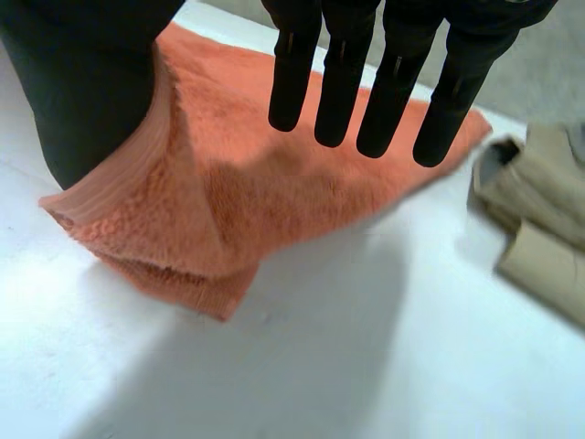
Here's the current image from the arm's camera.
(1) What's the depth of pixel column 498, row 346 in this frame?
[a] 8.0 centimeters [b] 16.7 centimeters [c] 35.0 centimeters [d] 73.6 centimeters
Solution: b
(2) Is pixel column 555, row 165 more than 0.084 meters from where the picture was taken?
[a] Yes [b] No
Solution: a
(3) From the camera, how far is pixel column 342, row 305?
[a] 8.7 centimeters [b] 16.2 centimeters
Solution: b
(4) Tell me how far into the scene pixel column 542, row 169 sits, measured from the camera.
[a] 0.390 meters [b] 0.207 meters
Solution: b
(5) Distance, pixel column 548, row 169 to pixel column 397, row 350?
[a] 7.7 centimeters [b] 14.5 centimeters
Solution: b
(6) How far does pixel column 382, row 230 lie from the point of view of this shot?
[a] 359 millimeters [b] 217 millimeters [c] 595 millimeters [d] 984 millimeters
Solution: b
